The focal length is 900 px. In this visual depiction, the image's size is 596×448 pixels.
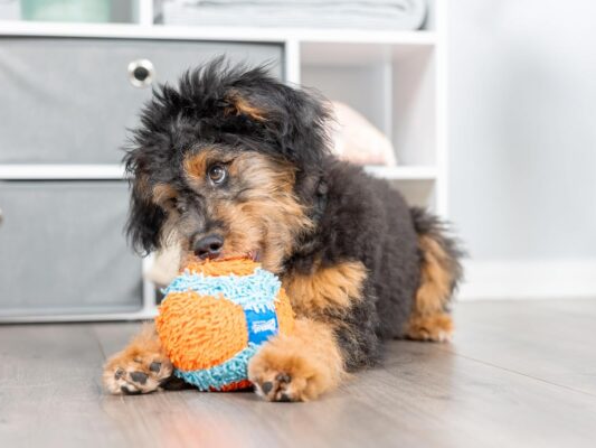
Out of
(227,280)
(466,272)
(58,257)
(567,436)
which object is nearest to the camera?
(567,436)

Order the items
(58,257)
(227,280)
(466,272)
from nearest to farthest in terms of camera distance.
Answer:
(227,280) < (58,257) < (466,272)

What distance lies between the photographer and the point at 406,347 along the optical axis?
253cm

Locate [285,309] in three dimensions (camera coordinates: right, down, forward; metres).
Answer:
(-0.03, 0.18, 1.88)

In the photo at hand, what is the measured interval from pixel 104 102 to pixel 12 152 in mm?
364

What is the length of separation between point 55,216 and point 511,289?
202 centimetres

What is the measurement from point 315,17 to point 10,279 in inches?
57.2

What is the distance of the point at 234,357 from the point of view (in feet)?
5.69

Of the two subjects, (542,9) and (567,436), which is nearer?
(567,436)

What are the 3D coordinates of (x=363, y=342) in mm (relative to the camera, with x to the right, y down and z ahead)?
(150, 268, 2038)

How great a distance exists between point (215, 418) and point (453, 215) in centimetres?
260

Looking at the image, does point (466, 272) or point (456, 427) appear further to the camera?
point (466, 272)

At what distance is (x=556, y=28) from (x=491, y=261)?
1.10m

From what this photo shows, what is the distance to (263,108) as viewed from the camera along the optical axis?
1939 millimetres

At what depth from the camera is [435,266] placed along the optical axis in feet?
8.82

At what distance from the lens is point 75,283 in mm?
3160

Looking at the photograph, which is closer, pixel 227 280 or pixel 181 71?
pixel 227 280

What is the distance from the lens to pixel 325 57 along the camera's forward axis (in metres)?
3.64

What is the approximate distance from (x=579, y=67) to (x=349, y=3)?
135cm

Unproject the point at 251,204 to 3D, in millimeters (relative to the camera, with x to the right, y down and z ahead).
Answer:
(-103, -43, 1968)

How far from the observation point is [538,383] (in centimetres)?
192

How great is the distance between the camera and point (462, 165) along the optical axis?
4.01 meters

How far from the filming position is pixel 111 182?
10.5 ft
